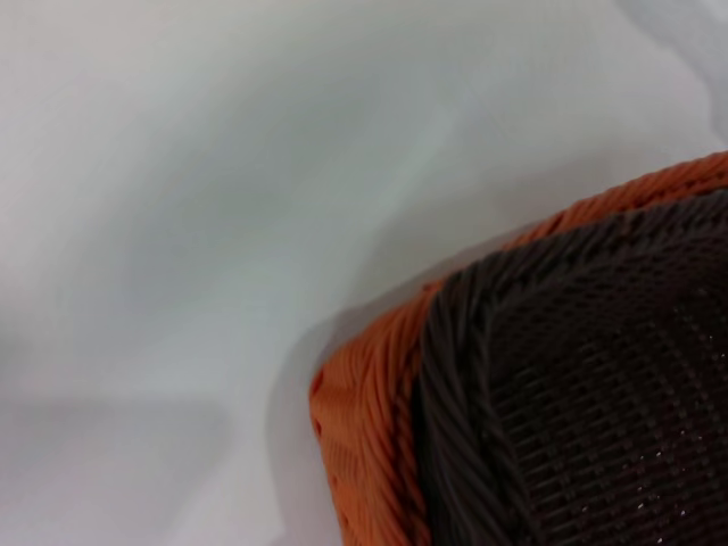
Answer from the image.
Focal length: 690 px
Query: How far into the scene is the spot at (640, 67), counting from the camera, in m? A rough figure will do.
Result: Approximately 0.40 metres.
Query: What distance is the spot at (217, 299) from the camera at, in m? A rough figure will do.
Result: Looks like 0.26 metres.
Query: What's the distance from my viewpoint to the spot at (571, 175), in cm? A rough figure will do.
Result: Around 37 centimetres.
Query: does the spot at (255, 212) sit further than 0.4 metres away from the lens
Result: No.
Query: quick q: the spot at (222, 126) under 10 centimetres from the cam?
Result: No.
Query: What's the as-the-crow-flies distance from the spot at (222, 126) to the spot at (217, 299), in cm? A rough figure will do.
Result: It comes to 6 centimetres.
